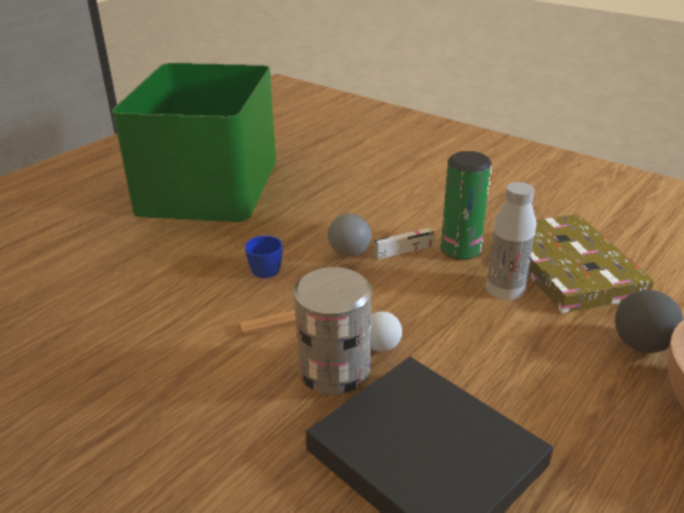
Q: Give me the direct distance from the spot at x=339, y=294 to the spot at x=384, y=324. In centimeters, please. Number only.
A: 9.3
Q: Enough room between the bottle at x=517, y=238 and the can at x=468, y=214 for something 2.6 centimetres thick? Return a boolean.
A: True
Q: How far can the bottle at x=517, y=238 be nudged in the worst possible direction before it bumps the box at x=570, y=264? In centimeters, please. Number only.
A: 1.8
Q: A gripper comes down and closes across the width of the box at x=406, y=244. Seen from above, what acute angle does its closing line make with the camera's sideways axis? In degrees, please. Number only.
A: 69
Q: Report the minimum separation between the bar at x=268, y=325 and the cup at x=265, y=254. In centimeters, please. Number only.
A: 8.1
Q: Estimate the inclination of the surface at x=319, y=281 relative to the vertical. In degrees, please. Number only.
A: 90
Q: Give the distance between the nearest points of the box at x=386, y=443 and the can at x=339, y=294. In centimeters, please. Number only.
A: 2.0
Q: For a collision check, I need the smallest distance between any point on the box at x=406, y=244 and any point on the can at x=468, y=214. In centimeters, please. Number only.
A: 1.0
